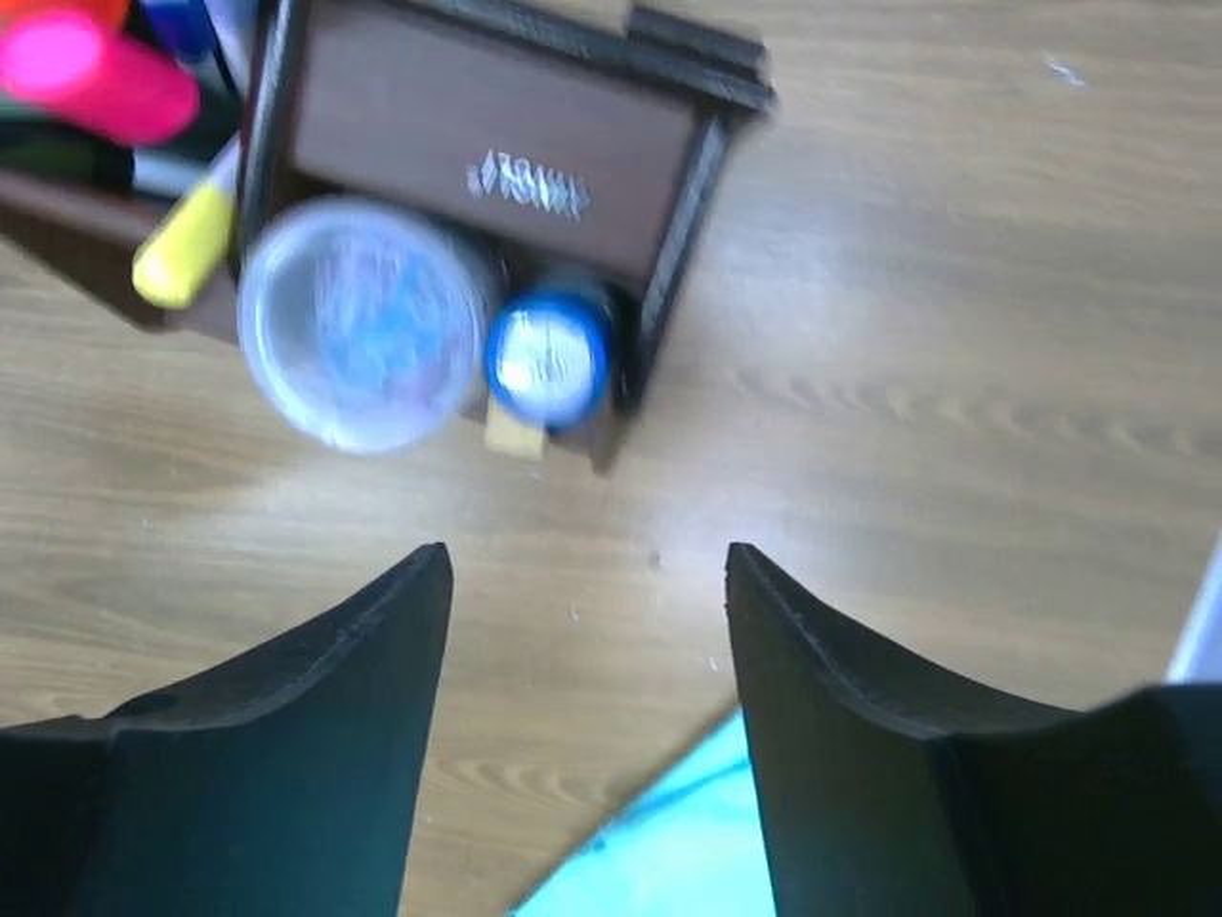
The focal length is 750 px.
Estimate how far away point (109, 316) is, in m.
0.32
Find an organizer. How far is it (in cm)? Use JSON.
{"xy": [422, 104], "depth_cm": 17.4}
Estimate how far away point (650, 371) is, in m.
0.19
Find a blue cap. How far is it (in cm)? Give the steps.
Location: (548, 342)
Endpoints: (536, 424), (559, 290)
Span in pixels = √((559 - 536)² + (424 - 290)²) = 136 px
Real span ≈ 3.1 cm
Distance from the camera = focal length · real span / span in pixels = 750 · 3.1 / 136 = 17.1 cm
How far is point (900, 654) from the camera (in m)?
0.09
